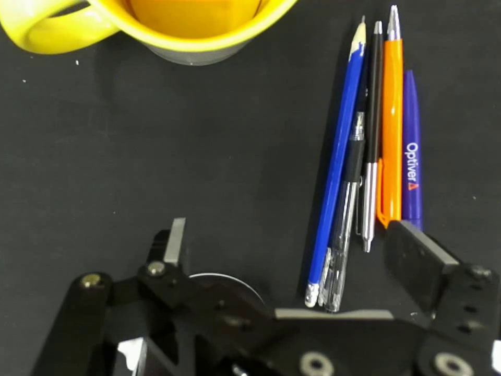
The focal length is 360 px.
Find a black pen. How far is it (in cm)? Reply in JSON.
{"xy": [378, 35], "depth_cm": 19.8}
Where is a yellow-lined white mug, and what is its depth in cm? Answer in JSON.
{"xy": [178, 26], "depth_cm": 19.0}
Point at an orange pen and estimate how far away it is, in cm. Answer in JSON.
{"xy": [389, 174], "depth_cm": 21.4}
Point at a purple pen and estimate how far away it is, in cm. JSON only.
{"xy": [412, 196], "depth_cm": 21.7}
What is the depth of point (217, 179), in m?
0.22
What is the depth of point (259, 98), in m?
0.21
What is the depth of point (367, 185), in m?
0.22
